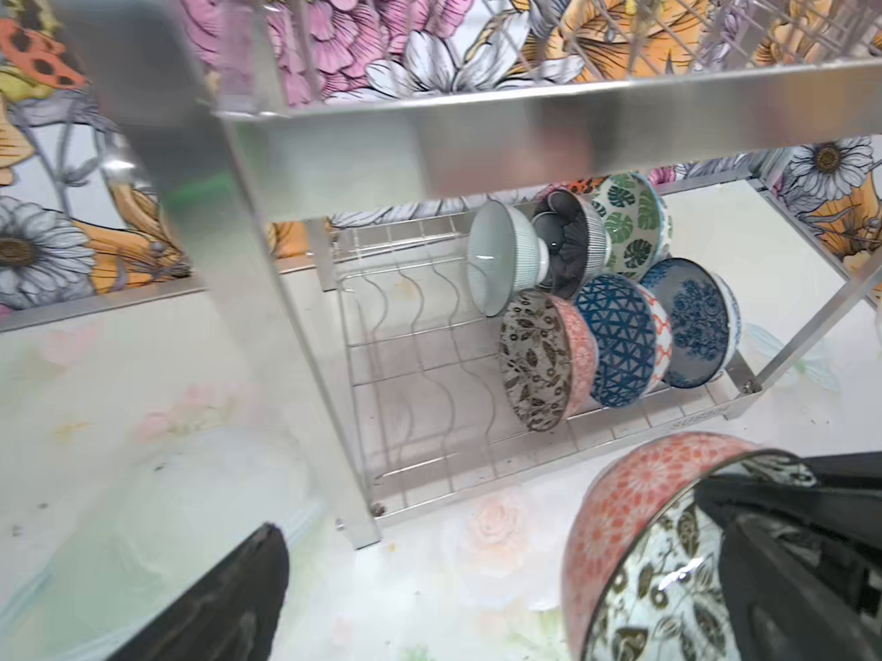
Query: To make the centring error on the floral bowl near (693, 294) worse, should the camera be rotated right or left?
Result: Left.
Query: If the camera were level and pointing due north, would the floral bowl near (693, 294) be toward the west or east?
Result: East.
